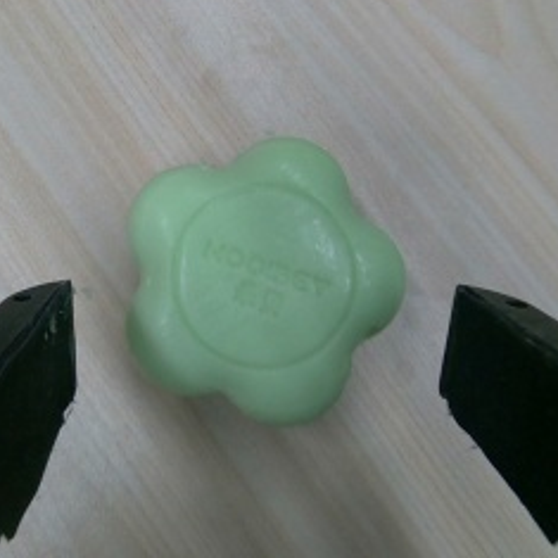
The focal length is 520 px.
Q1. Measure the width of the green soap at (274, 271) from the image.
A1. Around 5.7 centimeters across.

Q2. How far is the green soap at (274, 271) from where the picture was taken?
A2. Around 10.8 centimeters.

